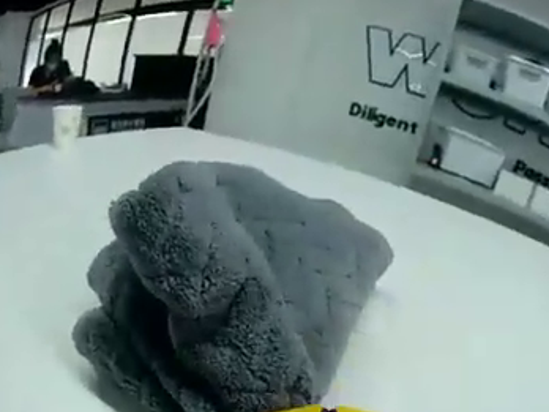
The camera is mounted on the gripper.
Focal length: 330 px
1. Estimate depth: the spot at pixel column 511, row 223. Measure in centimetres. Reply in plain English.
The depth of the spot at pixel column 511, row 223 is 192.1 centimetres.
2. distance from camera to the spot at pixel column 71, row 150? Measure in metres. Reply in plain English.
The spot at pixel column 71, row 150 has a depth from the camera of 0.582 metres.
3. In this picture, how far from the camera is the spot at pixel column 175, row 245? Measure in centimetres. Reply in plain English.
The z-distance from the camera to the spot at pixel column 175, row 245 is 10.9 centimetres.
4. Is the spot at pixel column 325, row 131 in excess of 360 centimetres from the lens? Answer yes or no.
No
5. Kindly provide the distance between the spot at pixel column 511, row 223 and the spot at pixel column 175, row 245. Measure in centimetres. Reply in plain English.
From the spot at pixel column 511, row 223 to the spot at pixel column 175, row 245 it is 247.6 centimetres.
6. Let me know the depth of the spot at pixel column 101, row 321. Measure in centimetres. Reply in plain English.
Looking through the camera, the spot at pixel column 101, row 321 is about 14.2 centimetres away.
